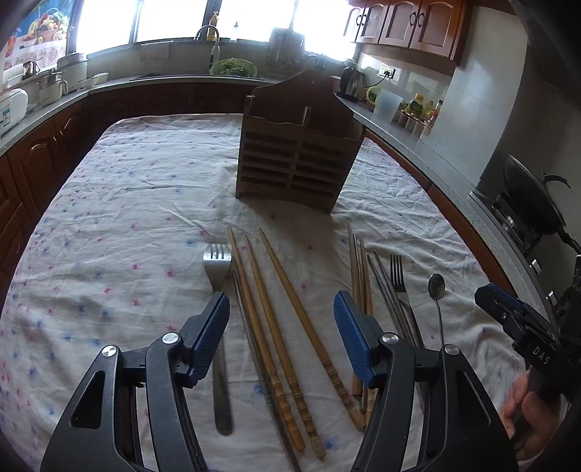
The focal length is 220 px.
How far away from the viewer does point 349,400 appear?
14.7 cm

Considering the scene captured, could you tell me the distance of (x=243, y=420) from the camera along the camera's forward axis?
0.405 feet

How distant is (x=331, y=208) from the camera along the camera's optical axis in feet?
1.048

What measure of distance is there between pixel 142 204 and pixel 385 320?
12.87 inches

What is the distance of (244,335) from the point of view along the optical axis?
0.175m

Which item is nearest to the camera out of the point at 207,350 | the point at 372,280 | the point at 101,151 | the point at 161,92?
the point at 207,350

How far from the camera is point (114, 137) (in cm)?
37.9

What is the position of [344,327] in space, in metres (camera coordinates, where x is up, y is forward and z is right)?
(-0.043, 0.098, 0.031)

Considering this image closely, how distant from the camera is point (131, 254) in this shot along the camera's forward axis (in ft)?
0.657

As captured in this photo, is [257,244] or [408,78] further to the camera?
[408,78]

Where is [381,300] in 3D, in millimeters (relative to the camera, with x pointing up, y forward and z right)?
(-72, 231, 117)

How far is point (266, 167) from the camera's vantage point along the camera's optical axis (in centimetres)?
27.4

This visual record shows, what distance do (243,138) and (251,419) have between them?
28.1cm

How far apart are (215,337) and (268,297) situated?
0.118 m

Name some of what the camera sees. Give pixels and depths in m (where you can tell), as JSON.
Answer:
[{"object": "fork", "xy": [216, 261], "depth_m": 0.209}, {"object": "wooden utensil holder", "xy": [299, 151], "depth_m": 0.258}, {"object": "wok", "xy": [534, 202]}]

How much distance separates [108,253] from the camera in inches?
7.57

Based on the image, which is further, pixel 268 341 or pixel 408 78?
pixel 408 78

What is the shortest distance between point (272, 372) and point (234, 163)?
0.324 meters
